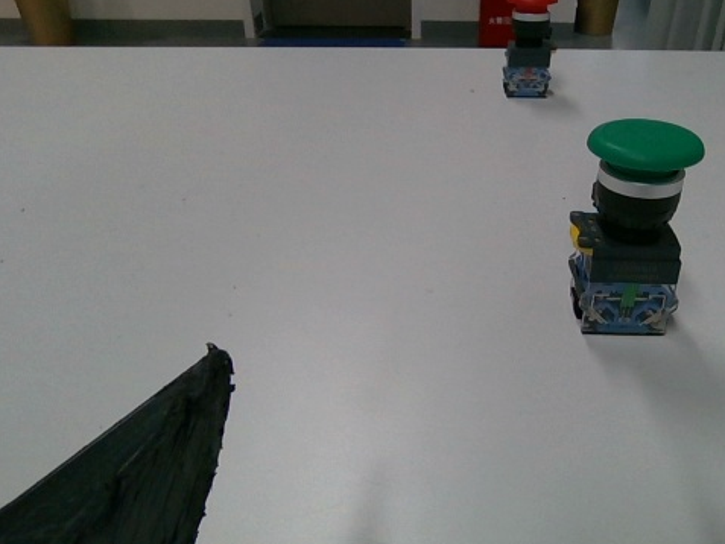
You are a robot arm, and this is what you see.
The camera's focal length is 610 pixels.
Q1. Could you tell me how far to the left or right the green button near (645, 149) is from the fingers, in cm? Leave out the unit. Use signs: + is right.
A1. 6.5

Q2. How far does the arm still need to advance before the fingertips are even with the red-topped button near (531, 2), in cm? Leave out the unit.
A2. 40.1

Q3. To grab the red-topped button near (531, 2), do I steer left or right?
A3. right

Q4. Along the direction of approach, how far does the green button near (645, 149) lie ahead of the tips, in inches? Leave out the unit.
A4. 4.4

